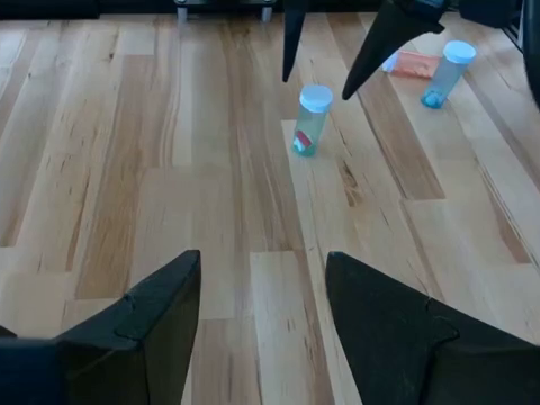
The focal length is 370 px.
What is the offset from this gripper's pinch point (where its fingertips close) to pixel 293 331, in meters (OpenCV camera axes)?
(0.015, 0.067, 0.139)

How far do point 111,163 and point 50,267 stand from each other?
0.341ft

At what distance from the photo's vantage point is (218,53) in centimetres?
41.9

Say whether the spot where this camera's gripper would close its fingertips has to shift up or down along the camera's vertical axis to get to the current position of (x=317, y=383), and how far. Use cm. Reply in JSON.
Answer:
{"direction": "down", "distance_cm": 9.4}

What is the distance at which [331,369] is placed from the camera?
23.8 centimetres

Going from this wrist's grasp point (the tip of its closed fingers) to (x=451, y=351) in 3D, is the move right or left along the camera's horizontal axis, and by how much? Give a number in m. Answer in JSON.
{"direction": "right", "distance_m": 0.028}

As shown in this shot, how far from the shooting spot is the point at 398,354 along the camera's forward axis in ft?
0.235

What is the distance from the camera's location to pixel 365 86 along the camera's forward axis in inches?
16.07

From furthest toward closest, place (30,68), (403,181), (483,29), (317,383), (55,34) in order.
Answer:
(483,29) > (55,34) > (30,68) > (403,181) > (317,383)

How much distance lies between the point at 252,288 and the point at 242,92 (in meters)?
0.215

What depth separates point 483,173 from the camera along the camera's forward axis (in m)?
0.350

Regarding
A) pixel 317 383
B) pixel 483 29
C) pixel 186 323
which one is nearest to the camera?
pixel 186 323

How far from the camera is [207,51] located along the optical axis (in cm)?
42.0

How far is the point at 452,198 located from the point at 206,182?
0.214 metres

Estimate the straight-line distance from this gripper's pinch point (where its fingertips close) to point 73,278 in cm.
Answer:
20.3

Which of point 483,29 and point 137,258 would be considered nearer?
point 137,258

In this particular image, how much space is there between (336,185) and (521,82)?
27.9 cm

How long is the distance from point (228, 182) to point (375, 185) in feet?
0.421

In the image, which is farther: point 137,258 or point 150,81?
point 150,81

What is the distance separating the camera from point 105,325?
0.059m

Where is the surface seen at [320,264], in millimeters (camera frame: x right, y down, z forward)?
(37, 47, 279)

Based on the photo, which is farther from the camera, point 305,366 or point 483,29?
point 483,29

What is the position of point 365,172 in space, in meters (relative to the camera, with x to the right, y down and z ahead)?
(0.084, -0.027, 0.337)

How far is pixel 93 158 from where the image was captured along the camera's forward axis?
12.36 inches

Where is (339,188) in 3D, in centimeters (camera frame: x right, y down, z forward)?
(5.9, -1.2, 32.3)

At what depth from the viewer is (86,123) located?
337mm

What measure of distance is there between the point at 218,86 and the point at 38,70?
198 millimetres
